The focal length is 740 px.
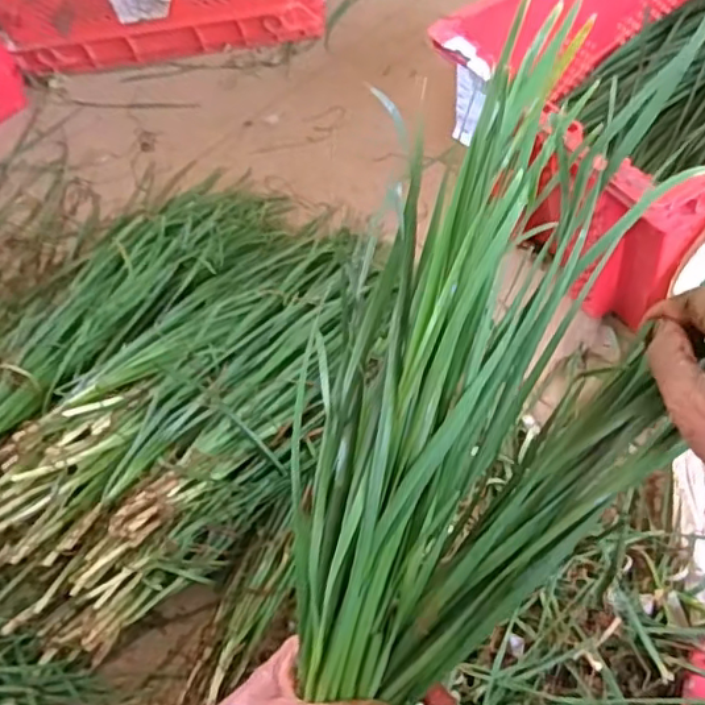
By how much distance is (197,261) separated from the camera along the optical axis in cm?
117.8

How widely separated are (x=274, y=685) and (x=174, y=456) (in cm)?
53.1

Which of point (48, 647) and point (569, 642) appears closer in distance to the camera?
point (569, 642)

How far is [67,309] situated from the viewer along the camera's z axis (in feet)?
3.82

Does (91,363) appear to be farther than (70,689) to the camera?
Yes

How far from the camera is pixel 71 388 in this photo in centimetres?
107.4

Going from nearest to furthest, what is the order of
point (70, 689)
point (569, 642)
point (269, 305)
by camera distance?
1. point (569, 642)
2. point (70, 689)
3. point (269, 305)

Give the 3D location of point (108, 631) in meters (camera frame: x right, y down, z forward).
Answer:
(-0.266, 0.320, 0.887)

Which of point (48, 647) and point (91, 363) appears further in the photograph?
point (91, 363)

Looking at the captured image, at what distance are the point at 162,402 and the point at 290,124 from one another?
661 millimetres

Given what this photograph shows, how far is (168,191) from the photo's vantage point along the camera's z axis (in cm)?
140.1

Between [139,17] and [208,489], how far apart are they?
1047mm

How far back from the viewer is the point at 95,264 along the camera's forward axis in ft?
3.90

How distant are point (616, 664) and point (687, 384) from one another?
21.14 inches

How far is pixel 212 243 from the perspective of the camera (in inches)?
47.31

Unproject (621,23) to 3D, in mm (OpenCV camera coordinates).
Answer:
(423, -509, 1117)

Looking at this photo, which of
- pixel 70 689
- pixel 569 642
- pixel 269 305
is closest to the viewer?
pixel 569 642

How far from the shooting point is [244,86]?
59.48 inches

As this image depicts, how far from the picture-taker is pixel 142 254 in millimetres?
1184

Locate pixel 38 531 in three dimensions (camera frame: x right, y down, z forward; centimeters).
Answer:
(-36.6, 22.0, 96.5)

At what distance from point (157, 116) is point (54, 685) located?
1.03 metres

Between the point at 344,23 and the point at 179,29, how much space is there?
32.4 centimetres

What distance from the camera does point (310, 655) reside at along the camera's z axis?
16.34 inches
